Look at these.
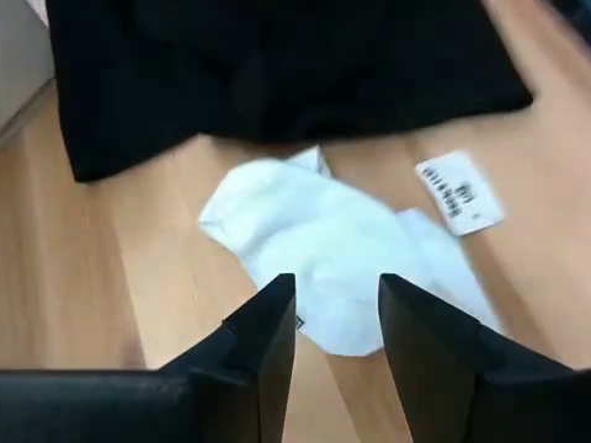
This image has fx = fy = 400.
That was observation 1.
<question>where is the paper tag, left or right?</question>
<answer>Right.</answer>
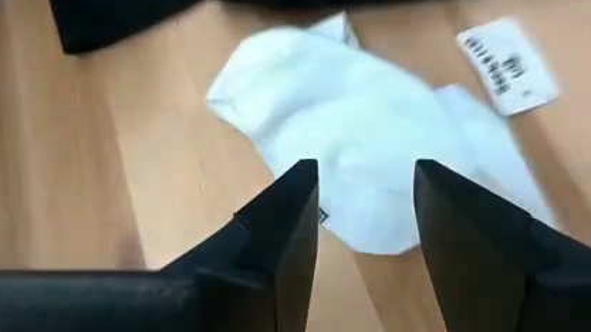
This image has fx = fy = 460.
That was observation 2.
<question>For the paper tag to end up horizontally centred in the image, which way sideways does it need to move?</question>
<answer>Left.</answer>
